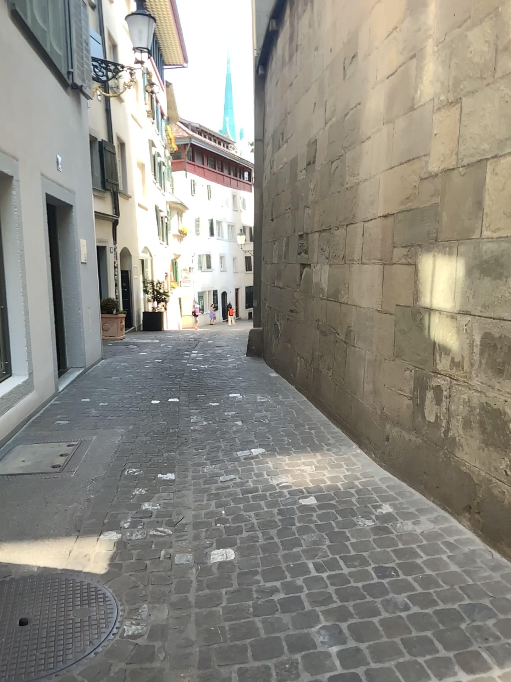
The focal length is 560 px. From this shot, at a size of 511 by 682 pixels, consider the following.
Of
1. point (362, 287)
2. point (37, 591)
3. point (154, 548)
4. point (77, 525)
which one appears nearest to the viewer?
point (37, 591)

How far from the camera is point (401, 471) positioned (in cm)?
335

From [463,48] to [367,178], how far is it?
1219 mm

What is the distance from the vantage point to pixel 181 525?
293cm

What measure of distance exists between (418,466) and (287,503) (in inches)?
30.1

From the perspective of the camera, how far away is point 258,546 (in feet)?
8.76

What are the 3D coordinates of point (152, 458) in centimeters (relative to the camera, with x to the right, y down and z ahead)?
(-73, 83, 395)

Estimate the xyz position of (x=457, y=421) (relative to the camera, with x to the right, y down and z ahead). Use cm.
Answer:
(100, 41, 280)

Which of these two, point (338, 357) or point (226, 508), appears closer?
point (226, 508)

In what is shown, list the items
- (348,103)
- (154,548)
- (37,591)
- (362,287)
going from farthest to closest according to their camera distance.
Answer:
(348,103) > (362,287) > (154,548) > (37,591)

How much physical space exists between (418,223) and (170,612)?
230cm

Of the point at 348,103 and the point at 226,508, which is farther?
the point at 348,103

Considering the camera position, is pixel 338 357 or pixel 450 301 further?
pixel 338 357

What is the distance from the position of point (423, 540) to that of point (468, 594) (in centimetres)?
42

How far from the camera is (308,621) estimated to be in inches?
82.7

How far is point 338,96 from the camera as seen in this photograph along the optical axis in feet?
15.1

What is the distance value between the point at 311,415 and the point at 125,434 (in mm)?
1575

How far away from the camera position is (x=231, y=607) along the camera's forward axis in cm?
222

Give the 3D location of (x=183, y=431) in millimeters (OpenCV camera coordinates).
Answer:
(-594, 753, 4598)

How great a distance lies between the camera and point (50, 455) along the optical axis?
3957 millimetres

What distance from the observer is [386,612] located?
2121 millimetres

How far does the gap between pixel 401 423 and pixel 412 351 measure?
458mm

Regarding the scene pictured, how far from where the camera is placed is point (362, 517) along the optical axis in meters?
2.89
